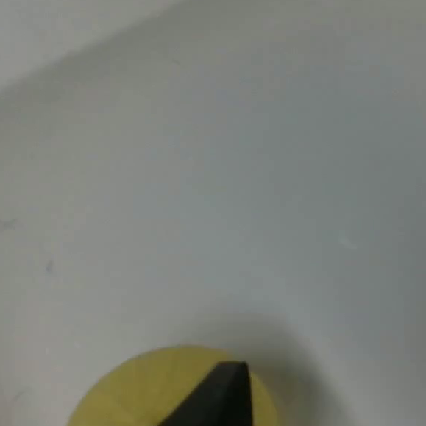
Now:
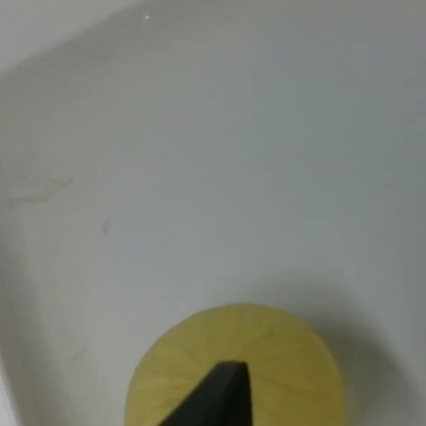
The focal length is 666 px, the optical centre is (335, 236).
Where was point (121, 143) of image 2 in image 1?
[65, 183]
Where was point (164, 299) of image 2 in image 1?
[105, 340]
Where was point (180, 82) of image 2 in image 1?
[125, 123]
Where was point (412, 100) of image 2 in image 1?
[350, 142]
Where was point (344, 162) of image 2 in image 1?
[284, 202]
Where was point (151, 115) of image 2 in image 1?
[96, 155]
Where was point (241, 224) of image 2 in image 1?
[183, 264]
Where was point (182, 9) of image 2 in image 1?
[128, 50]
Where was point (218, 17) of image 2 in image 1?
[163, 58]
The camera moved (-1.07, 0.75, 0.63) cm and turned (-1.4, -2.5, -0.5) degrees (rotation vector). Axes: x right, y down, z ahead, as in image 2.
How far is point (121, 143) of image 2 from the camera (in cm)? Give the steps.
Match in image 1: (65, 183)
Lens distortion: small
With the camera's turn undone = (65, 183) rotated by (1.4, 2.5, 0.5) degrees = (98, 165)
Shift in x = 98 − 121 = -23 px
Pixels from centre = 98 − 335 = -237 px
Depth = (focal length × move right − pixels from centre × move ahead) / shift = (666 × (-1.07) − (-237) × 0.63) / (-23) = (-712.62 − (-149.31)) / (-23) = -563.31 / (-23) = 24.5 cm
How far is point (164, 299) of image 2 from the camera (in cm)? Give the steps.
Match in image 1: (105, 340)
Lens distortion: small
With the camera's turn undone = (105, 340) rotated by (1.4, 2.5, 0.5) degrees = (137, 320)
Shift in x = 137 − 164 = -27 px
Pixels from centre = 137 − 335 = -198 px
Depth = (focal length × move right − pixels from centre × move ahead) / shift = (666 × (-1.07) − (-198) × 0.63) / (-27) = (-712.62 − (-124.74)) / (-27) = -587.88 / (-27) = 21.8 cm
